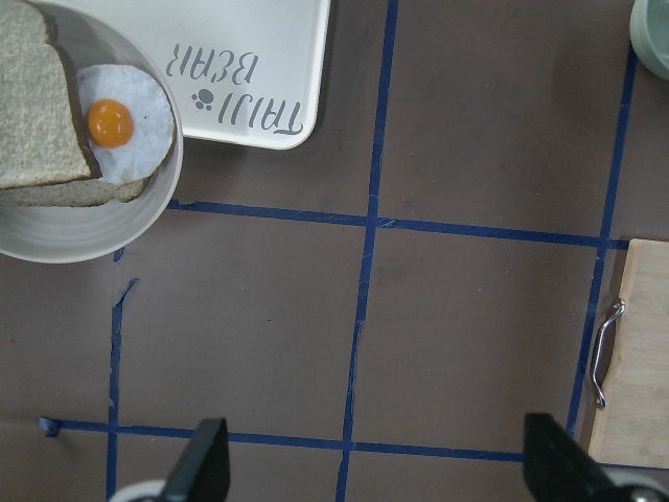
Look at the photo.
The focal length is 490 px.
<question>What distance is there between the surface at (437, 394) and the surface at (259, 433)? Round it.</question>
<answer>19 centimeters</answer>
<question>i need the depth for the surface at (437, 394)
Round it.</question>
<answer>51 centimeters</answer>
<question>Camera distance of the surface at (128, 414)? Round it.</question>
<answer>50 centimeters</answer>
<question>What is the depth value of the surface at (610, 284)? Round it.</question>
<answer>50 centimeters</answer>
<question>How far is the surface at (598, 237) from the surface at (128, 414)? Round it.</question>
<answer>51 centimeters</answer>
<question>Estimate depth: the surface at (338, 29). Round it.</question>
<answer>45 centimeters</answer>
